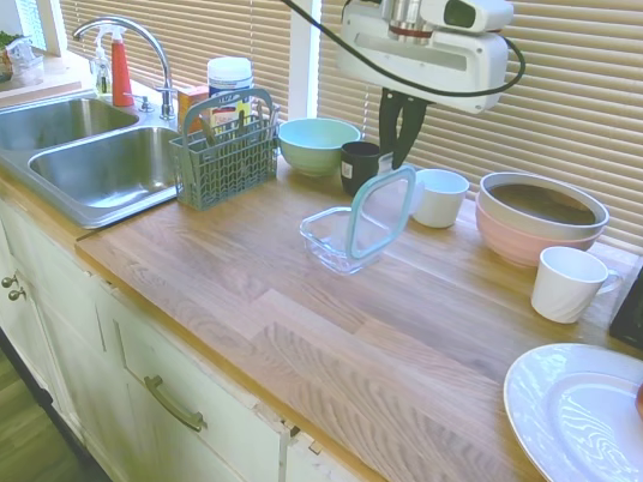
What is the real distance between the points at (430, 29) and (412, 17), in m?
0.026
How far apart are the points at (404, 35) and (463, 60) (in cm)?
6.5
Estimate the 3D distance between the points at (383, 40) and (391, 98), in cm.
6.6
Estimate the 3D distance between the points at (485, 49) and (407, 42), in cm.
9.0
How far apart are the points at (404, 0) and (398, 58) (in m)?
0.068
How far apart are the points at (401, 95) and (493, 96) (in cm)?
10.6
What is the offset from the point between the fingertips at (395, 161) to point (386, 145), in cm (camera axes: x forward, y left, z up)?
-1.2, 1.4, 1.8
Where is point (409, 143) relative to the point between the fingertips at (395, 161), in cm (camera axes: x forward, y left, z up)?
-2.4, -1.1, 1.9
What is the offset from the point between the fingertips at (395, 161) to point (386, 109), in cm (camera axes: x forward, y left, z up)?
-3.0, 1.8, 5.8
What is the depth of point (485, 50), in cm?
43.7
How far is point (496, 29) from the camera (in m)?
0.439
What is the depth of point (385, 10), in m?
0.484
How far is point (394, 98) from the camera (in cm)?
54.4
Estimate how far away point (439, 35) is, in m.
0.460
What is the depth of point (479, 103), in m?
0.464
